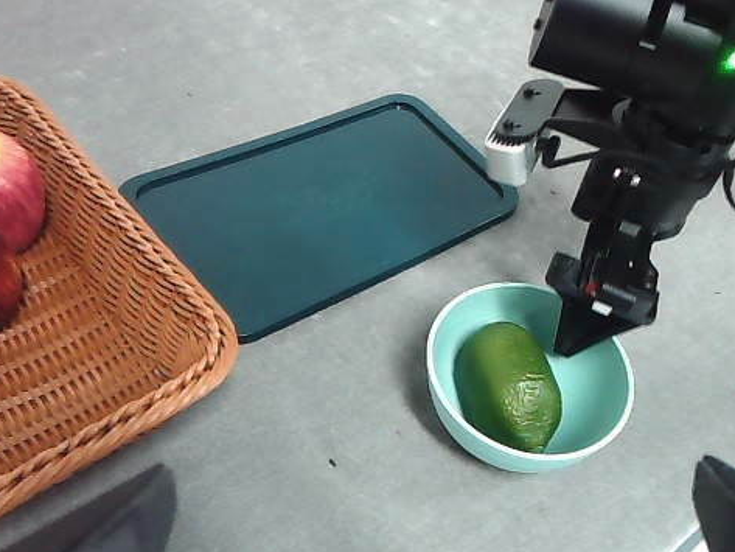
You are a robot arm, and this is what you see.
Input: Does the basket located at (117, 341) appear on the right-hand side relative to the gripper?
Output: No.
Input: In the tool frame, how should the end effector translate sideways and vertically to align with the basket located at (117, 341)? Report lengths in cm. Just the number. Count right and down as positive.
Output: [-18.9, 9.2]
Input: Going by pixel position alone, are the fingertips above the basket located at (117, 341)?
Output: No.
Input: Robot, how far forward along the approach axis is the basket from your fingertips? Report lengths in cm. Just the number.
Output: 27.9
